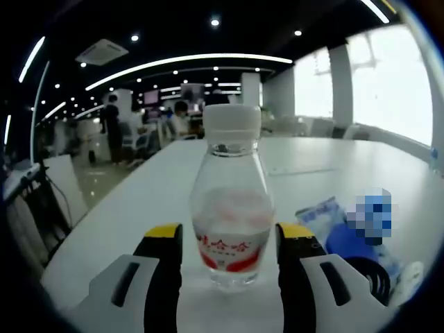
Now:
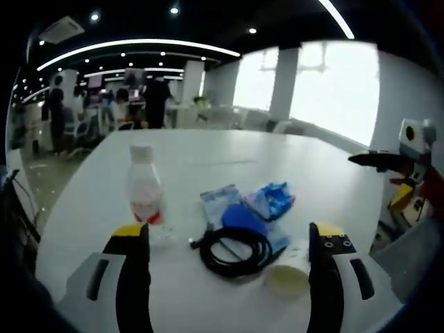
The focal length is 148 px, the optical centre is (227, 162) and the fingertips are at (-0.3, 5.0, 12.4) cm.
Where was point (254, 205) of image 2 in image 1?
[362, 225]
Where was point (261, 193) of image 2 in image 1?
[369, 209]
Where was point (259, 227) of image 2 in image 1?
[369, 253]
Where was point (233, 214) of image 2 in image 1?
[339, 238]
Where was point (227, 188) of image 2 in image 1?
[328, 202]
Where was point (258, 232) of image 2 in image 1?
[373, 261]
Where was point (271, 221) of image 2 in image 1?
[380, 244]
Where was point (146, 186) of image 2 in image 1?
[224, 202]
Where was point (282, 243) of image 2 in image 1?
[394, 271]
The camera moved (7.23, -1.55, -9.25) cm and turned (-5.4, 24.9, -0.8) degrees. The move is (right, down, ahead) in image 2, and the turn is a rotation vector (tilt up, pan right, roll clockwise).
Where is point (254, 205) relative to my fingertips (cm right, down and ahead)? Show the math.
Same point in image 1: (362, 225)
Lens distortion: too large to triangulate
Depth by eye ≈ 32.3 cm
Right of the camera ≈ 6.1 cm
Down from the camera ≈ 9.8 cm
From the fingertips = (right, down, depth) - fingertips = (6.1, 9.8, 32.3) - (-0.3, 5.0, 12.4) = (6.4, 4.8, 19.9) cm
Between the fingers? no
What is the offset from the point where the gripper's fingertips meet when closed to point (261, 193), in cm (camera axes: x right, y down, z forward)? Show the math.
Same point in image 1: (369, 209)
Lens distortion: too large to triangulate
Depth by eye ≈ 31.4 cm
Right of the camera ≈ 7.4 cm
Down from the camera ≈ 6.9 cm
From the fingertips = (right, down, depth) - fingertips = (7.4, 6.9, 31.4) - (-0.3, 5.0, 12.4) = (7.7, 1.9, 19.0) cm
Between the fingers? no
